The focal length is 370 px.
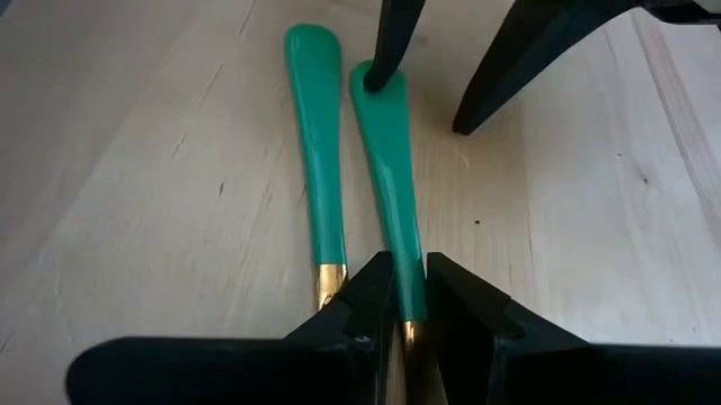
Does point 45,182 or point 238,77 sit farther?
point 238,77

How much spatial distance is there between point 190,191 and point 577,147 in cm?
15.6

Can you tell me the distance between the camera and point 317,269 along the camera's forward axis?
10.1cm

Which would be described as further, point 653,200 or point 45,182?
point 653,200

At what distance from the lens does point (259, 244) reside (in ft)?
0.336

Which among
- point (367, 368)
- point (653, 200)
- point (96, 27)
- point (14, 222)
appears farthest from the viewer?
point (653, 200)

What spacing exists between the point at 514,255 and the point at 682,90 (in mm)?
179

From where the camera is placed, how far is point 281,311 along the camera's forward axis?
0.096 metres

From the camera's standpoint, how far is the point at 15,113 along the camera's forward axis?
99mm

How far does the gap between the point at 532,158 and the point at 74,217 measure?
6.13 inches

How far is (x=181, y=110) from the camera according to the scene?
0.113 meters

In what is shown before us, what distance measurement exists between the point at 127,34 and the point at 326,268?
10.3cm

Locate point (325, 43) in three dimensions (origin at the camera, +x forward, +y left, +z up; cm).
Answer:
(14.0, 1.5, 6.3)

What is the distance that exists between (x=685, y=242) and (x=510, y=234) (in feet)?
0.283

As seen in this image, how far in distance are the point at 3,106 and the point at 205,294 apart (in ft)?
0.250

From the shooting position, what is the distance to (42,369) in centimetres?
7.8

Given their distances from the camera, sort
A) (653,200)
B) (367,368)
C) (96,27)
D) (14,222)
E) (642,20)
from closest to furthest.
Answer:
(367,368), (14,222), (96,27), (653,200), (642,20)

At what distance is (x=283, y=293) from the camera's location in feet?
0.323

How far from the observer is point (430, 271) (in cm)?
9.2

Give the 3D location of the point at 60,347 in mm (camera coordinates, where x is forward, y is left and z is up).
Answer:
(80, 67, -31)

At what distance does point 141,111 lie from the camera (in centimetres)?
10.9

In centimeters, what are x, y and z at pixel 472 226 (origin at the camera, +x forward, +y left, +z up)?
(12.5, -3.7, -0.7)

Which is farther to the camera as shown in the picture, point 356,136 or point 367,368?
point 356,136
